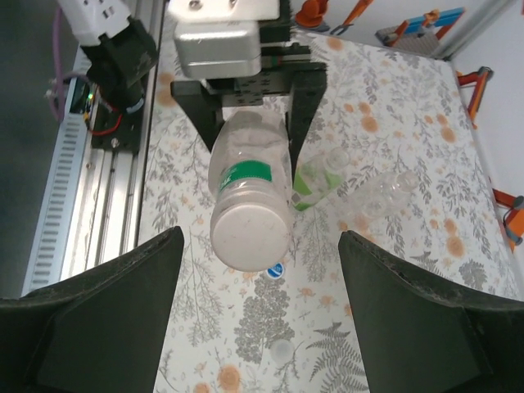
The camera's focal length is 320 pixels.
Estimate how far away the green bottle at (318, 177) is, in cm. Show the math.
Real span ≈ 5.5 cm
Edge pixels: (306, 162), (330, 192)
Apparent span = √((330 - 306)² + (192 - 162)²) = 38 px
Distance from the camera = focal length · real span / apparent span = 320 · 5.5 / 38 = 46.3 cm
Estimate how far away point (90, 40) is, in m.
0.393
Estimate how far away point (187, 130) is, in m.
0.556
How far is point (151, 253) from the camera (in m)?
0.110
